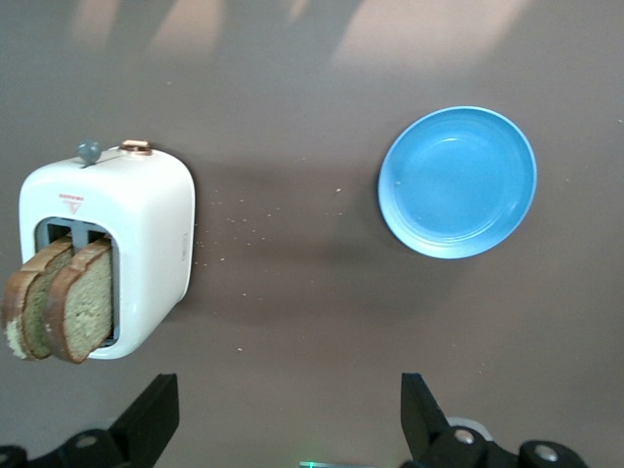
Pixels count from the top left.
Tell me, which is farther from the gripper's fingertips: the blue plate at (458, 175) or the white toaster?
The blue plate.
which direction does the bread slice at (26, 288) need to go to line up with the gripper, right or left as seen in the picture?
Right.
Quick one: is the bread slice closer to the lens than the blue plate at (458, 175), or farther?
Closer.
